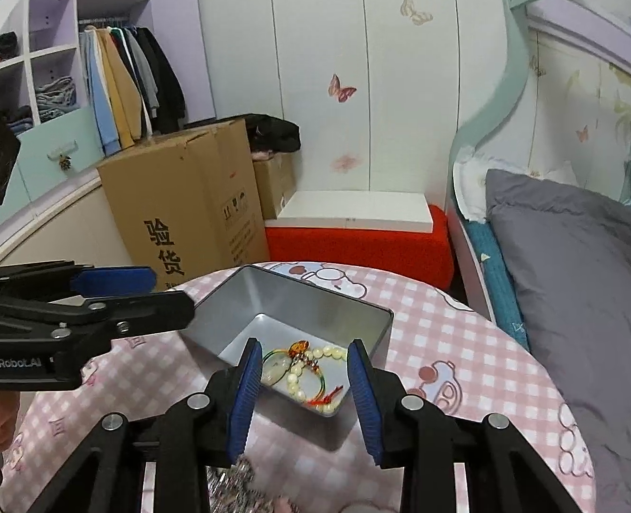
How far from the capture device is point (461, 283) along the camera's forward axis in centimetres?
115.5

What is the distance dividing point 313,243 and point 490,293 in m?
0.693

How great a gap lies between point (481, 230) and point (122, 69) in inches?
58.01

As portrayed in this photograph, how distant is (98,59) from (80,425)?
1.189m

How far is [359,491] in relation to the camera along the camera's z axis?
15.0cm

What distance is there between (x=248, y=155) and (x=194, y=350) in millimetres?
885

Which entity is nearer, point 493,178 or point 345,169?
point 493,178

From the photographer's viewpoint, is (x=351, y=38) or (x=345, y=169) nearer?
(x=351, y=38)

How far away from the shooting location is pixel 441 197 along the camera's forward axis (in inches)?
51.44

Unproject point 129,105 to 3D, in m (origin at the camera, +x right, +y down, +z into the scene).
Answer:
(-0.704, -0.597, 0.863)

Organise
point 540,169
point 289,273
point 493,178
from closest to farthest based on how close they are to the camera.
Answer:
point 289,273 < point 493,178 < point 540,169

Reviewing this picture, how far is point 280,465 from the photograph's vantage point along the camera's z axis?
171 mm

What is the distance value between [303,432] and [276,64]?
1.359m

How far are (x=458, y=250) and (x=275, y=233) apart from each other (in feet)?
2.383

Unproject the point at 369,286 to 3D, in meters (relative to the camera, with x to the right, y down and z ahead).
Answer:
(0.060, 0.032, 0.320)

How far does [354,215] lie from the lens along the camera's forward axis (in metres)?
1.156

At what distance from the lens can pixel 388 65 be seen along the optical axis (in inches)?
40.26

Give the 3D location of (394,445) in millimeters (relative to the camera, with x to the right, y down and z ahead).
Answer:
(21, 48, 63)

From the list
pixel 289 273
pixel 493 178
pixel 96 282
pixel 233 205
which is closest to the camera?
pixel 96 282

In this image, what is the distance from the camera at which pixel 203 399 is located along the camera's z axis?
0.072 metres

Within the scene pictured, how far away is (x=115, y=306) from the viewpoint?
98 millimetres

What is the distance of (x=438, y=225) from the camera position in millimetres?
1159

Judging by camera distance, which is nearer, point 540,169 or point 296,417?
point 296,417
